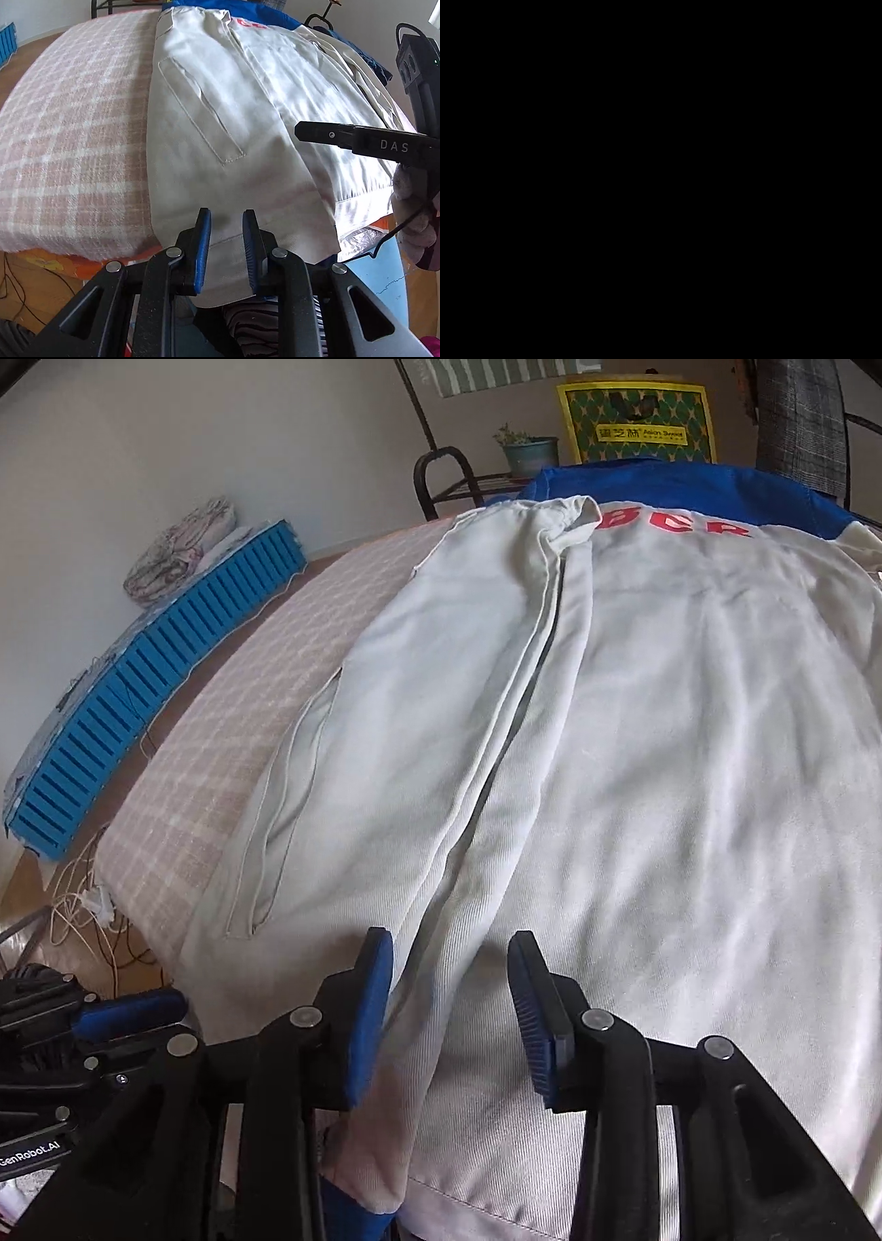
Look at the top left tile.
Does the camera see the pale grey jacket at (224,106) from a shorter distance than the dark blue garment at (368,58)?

yes

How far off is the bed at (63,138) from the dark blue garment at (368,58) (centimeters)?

84.6 centimeters

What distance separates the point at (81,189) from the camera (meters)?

0.145 meters

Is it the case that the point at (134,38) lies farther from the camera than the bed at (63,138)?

yes

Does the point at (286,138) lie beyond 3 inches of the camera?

yes

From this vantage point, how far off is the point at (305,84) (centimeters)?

28.1 centimeters

